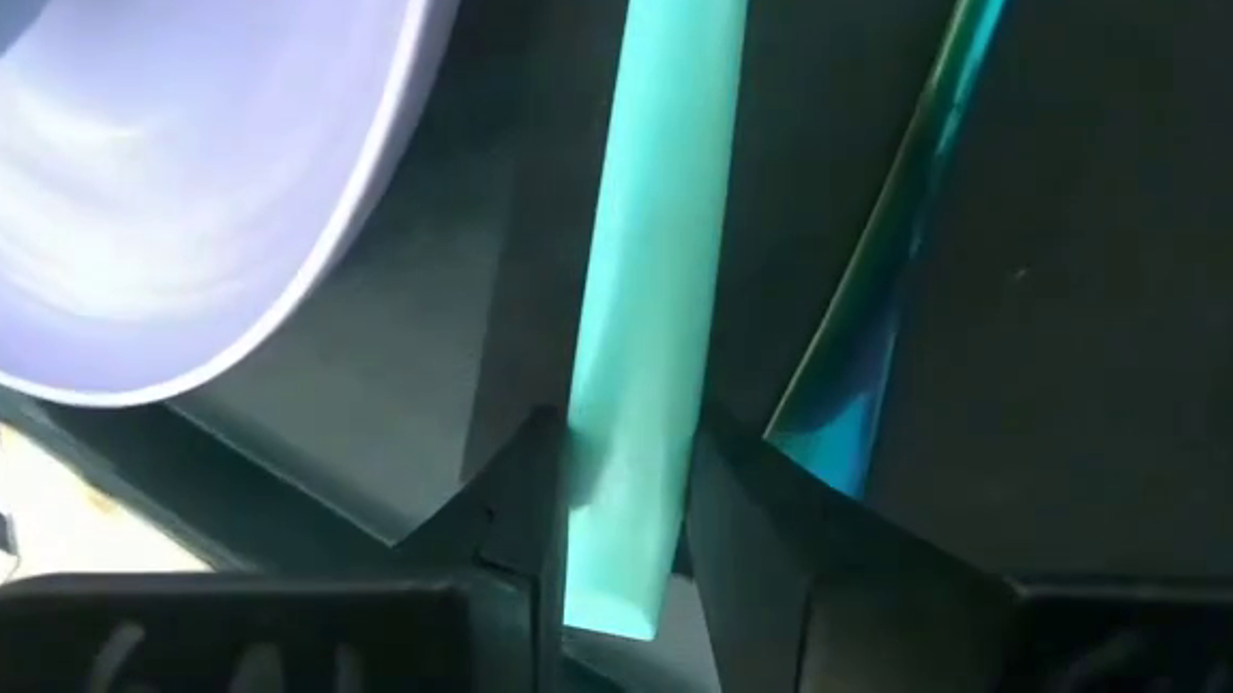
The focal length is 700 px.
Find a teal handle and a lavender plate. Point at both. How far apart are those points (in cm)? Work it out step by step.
Teal handle: pixel (667, 159), depth ≈ 9.3 cm
Lavender plate: pixel (123, 196), depth ≈ 16.7 cm
Difference across the image ≈ 12.0 cm
Depth difference = 16.7 − 9.3 = 7.4 cm
Total distance = √(difference across the image² + depth difference²) = √(12.0² + 7.4²) = 14.1 cm
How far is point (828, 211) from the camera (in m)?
0.104
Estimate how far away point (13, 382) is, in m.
0.162
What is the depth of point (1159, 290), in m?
0.088
